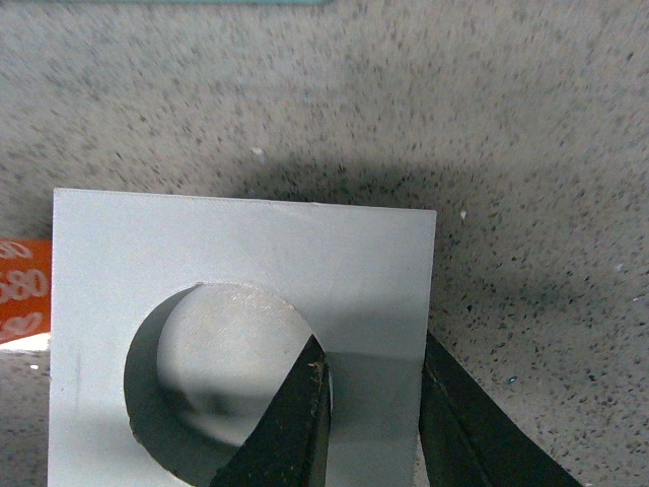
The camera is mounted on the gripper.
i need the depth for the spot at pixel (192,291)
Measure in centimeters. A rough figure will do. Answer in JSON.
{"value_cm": 10}
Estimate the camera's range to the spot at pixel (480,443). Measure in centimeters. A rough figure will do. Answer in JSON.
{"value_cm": 6}
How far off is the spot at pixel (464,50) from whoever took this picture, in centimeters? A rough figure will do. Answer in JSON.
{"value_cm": 18}
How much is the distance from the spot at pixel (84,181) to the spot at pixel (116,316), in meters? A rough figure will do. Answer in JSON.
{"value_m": 0.13}
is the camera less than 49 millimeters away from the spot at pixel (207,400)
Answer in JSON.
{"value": false}
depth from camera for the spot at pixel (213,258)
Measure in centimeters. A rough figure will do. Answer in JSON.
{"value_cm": 9}
